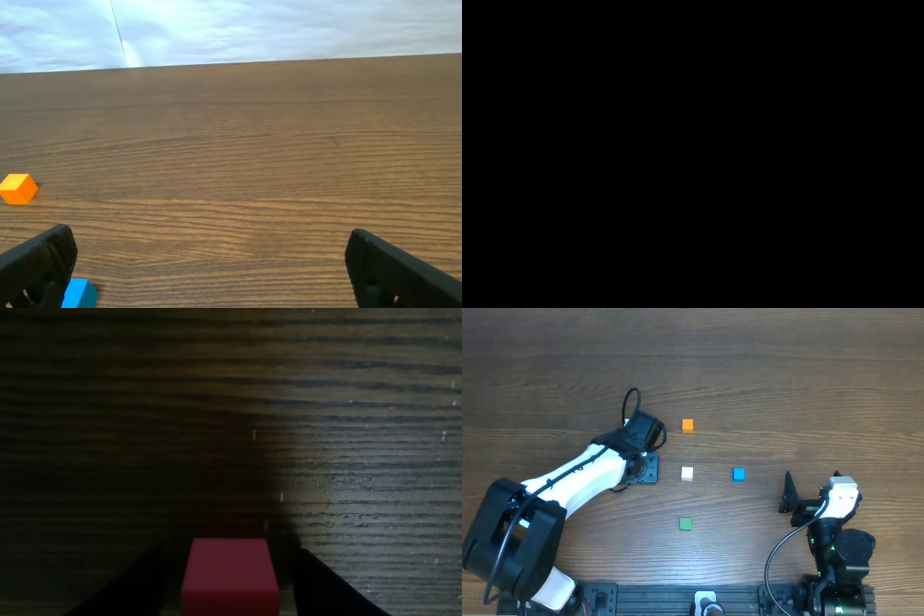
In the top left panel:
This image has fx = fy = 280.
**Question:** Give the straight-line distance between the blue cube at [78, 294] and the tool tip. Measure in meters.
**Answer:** 0.174 meters.

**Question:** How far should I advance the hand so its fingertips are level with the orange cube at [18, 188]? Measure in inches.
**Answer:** 7.4 inches.

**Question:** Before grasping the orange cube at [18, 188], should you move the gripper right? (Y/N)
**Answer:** N.

